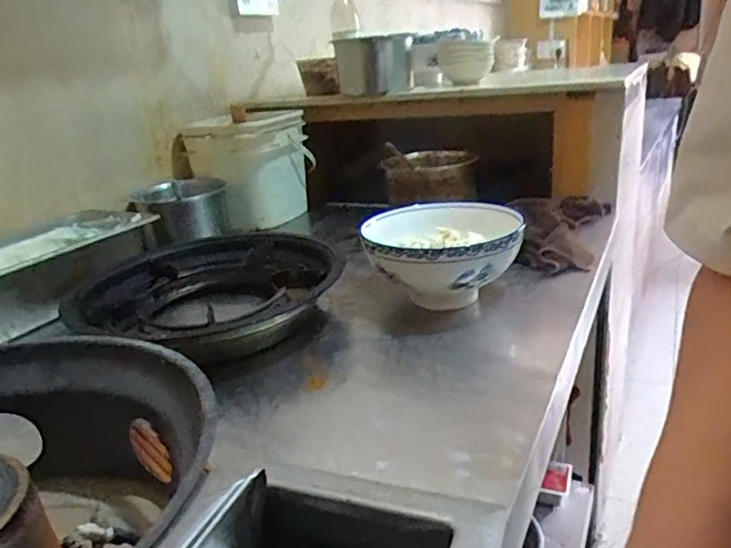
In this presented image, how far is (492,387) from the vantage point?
1.758ft

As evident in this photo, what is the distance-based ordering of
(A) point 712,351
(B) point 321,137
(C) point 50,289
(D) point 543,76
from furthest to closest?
(D) point 543,76
(B) point 321,137
(C) point 50,289
(A) point 712,351

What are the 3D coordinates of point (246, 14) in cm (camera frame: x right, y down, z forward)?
(-25.1, -54.9, 122.5)

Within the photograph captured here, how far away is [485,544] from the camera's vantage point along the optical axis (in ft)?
0.750

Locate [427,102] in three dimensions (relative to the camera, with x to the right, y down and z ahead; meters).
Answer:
(0.108, -0.301, 1.012)

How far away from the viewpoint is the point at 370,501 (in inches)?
10.12

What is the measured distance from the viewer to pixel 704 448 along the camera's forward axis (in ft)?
0.865

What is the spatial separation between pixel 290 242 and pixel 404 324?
0.294 metres

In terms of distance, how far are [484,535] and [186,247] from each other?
0.699 m

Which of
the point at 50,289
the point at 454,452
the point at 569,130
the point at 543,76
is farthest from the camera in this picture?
the point at 543,76

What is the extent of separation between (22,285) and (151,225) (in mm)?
202

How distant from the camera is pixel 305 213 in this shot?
1.204 metres

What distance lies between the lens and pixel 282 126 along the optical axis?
3.576 ft

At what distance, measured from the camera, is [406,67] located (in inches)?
44.74

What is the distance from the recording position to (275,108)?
3.846 feet

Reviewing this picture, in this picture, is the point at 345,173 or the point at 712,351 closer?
the point at 712,351

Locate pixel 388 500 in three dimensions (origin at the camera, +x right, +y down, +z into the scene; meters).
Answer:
(0.010, 0.100, 0.257)

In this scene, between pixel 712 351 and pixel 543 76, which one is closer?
pixel 712 351

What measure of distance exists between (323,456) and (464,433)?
118mm

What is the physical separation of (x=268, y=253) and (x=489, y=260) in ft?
1.192

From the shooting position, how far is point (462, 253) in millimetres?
625

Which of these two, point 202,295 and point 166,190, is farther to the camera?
point 166,190

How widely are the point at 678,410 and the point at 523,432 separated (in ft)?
0.646
